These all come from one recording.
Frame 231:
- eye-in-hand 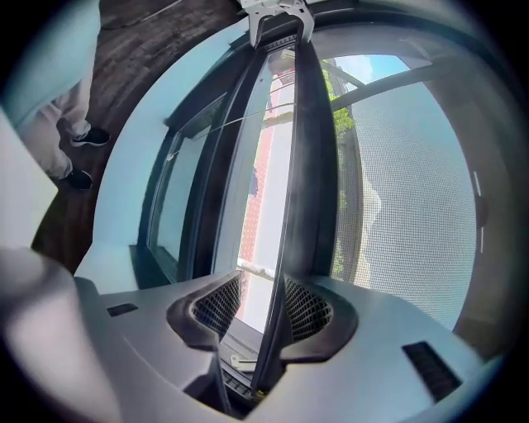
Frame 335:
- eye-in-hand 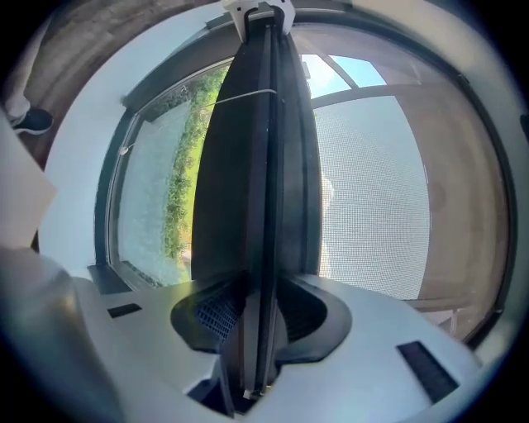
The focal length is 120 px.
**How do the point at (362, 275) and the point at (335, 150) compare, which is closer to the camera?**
point at (362, 275)

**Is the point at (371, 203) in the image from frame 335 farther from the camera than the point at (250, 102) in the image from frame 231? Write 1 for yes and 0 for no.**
1

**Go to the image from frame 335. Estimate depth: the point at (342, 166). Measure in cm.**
36.2

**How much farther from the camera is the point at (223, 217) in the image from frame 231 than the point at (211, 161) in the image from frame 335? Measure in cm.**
5.4

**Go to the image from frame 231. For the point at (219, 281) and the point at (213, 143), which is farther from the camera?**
point at (213, 143)

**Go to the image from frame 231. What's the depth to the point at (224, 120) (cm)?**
19.3

